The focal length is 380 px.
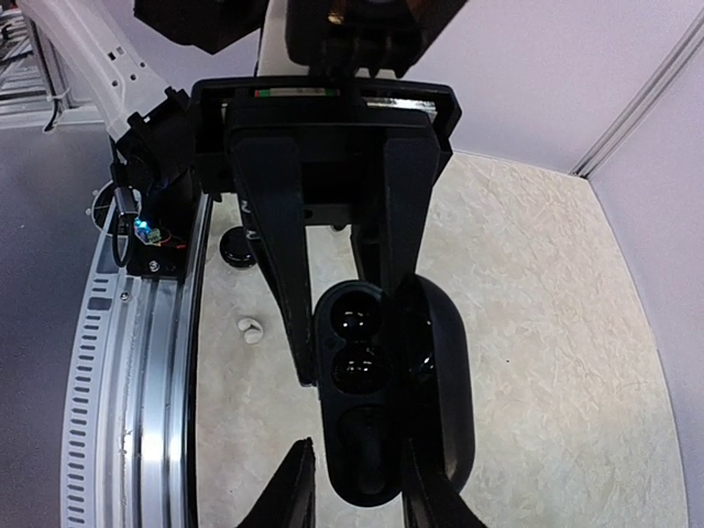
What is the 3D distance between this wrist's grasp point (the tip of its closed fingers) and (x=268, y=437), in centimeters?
26.6

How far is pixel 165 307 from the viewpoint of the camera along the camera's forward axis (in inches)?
14.08

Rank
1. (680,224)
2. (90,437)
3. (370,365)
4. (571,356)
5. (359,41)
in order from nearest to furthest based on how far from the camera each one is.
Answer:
(359,41) < (370,365) < (90,437) < (571,356) < (680,224)

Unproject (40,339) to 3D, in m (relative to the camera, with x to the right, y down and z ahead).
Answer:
(-0.335, 0.082, 0.298)

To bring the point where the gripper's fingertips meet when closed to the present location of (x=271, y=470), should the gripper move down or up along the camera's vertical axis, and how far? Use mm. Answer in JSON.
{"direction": "down", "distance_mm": 140}

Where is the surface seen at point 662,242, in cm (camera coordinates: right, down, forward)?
(55.7, -3.6, 51.8)

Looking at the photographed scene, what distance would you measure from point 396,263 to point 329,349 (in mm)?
31

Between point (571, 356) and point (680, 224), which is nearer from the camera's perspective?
point (571, 356)

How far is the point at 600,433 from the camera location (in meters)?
0.394

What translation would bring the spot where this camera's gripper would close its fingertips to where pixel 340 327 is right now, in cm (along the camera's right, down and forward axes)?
(-0.5, -3.5, 1.1)

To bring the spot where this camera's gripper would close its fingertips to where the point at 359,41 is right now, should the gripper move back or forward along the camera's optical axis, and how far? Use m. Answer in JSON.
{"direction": "back", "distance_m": 0.018}

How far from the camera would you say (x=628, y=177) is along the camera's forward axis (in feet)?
1.945

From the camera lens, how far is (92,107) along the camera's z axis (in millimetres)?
466

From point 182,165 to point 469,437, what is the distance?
327 millimetres

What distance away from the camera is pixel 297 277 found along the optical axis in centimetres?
10.7

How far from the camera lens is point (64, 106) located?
0.445 m

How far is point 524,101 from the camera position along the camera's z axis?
563mm

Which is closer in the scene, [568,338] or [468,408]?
[468,408]

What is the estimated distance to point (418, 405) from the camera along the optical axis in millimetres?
91

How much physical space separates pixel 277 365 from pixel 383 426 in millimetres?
283

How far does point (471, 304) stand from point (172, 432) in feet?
1.200

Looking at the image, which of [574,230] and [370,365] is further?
[574,230]

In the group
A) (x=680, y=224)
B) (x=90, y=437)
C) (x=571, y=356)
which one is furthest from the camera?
(x=680, y=224)

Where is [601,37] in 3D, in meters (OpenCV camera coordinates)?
(0.397, -0.360, 0.436)

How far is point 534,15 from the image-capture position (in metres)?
0.419

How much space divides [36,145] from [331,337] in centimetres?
60.1

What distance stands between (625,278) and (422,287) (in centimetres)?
66.3
